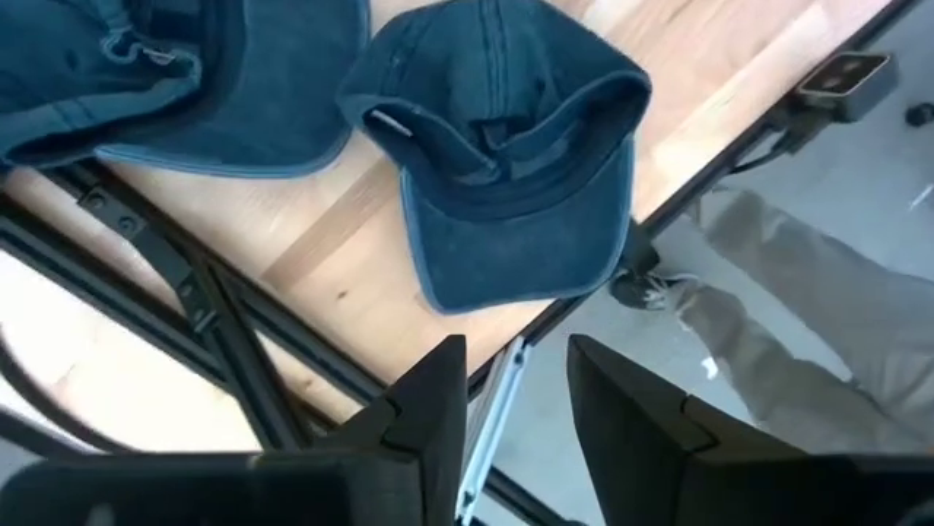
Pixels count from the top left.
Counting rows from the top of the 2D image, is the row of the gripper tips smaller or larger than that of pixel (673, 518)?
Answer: smaller
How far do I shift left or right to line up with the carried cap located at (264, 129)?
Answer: 14 cm left
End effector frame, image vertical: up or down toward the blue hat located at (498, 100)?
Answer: up
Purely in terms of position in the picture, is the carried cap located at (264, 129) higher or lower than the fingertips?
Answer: higher
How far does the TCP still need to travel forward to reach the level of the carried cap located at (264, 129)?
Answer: 20 cm
